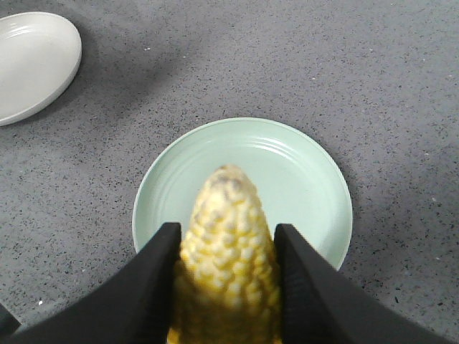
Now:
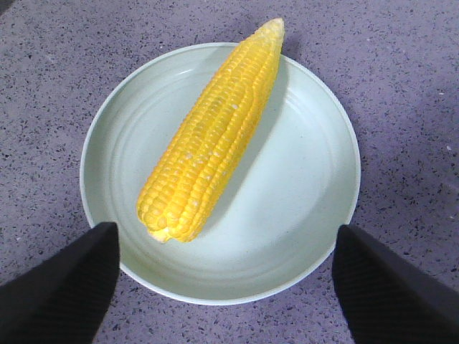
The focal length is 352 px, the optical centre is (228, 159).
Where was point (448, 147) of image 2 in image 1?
[433, 199]
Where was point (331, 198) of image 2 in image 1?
[331, 240]
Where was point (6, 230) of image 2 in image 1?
[74, 263]
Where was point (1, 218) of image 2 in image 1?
[71, 253]
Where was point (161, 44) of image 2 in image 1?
[197, 118]
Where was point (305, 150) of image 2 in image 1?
[311, 200]
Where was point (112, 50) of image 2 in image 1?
[159, 123]
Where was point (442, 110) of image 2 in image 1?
[427, 167]
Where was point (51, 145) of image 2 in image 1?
[111, 197]
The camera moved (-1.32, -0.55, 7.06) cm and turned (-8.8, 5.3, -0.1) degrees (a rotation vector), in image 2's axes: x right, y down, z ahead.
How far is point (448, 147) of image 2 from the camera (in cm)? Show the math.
In image 1: (433, 199)
Lens distortion: small
Corrected for the turn = (433, 199) rotated by (8.8, -5.3, 0.1) degrees = (390, 144)
Shift in x = 390 - 448 = -58 px
Pixels from centre = 390 - 228 = 162 px
Depth = (focal length * move right - pixels from centre * move ahead) / shift = (352 * (-1.32) - 162 * 7.06) / (-58) = (-464.64 - 1143.72) / (-58) = -1608.36 / (-58) = 27.7 cm
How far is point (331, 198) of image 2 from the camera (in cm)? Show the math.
In image 1: (331, 240)
Lens distortion: small
Corrected for the turn = (331, 240) rotated by (8.8, -5.3, 0.1) degrees = (294, 184)
Shift in x = 294 - 331 = -37 px
Pixels from centre = 294 - 228 = 66 px
Depth = (focal length * move right - pixels from centre * move ahead) / shift = (352 * (-1.32) - 66 * 7.06) / (-37) = (-464.64 - 465.96) / (-37) = -930.6 / (-37) = 25.2 cm
